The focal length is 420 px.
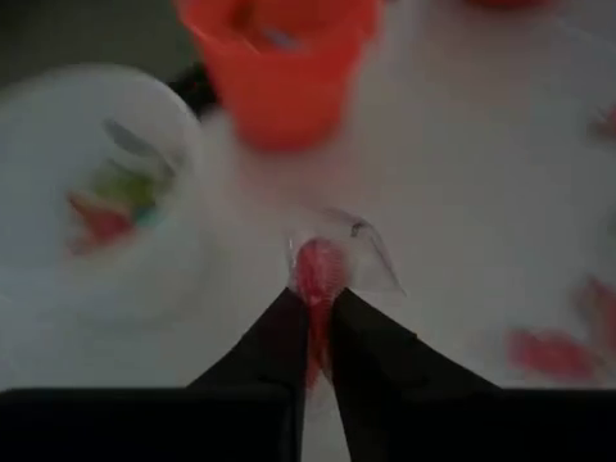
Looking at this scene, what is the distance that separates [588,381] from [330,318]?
252 mm

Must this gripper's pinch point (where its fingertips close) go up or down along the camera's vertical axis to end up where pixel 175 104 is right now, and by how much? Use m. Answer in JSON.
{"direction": "up", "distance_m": 0.093}

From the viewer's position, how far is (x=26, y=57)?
69.35 inches

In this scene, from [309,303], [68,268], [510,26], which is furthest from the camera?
[510,26]

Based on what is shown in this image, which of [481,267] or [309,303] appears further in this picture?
[481,267]

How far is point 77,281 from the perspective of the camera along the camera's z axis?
197mm

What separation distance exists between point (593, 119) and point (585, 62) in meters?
0.08

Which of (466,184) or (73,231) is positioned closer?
(73,231)

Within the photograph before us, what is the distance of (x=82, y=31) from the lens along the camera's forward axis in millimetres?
1842

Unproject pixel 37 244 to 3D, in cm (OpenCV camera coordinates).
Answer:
(-18.4, 0.9, 27.0)

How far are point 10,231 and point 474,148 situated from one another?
0.36 metres

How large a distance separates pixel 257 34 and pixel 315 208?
17.7 cm

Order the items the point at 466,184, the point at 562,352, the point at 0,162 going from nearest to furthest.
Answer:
the point at 0,162 → the point at 562,352 → the point at 466,184

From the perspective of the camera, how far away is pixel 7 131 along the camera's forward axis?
0.803ft

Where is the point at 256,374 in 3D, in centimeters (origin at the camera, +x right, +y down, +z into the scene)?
(-0.8, 2.1, 6.1)

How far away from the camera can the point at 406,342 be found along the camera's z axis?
74 millimetres

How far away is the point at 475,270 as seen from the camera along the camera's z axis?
30.9 cm

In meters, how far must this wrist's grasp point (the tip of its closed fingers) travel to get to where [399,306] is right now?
0.20

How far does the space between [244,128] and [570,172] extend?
27.2cm

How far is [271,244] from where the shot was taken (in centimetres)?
32.1

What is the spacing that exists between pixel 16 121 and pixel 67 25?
2088 mm

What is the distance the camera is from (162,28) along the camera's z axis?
183.3cm

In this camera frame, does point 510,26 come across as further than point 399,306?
Yes

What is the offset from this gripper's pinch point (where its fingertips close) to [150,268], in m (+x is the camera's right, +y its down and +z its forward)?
(-0.091, 0.001, 0.117)

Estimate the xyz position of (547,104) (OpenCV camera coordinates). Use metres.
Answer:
(0.218, -0.116, 0.393)

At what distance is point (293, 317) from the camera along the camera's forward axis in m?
0.08

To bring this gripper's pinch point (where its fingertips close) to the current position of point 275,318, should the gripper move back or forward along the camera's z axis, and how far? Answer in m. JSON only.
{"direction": "back", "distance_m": 0.027}
